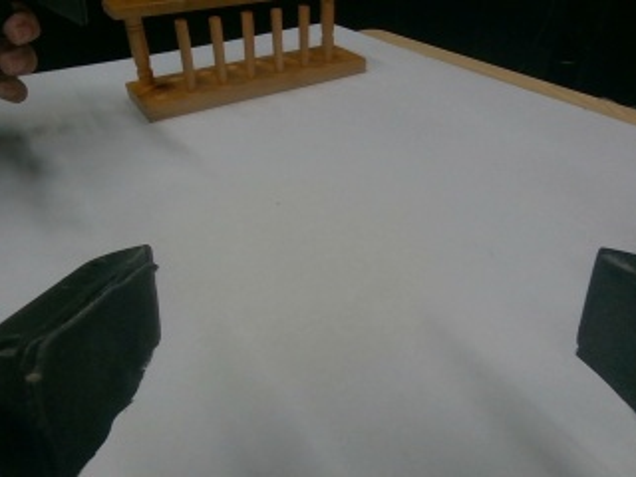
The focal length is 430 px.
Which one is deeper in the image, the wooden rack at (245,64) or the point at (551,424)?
the wooden rack at (245,64)
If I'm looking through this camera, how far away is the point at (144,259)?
3.2 in
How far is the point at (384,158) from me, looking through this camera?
12.9 in
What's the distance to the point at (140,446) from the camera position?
6.3 in
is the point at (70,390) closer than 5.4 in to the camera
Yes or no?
yes
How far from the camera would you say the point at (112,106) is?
15.8 in
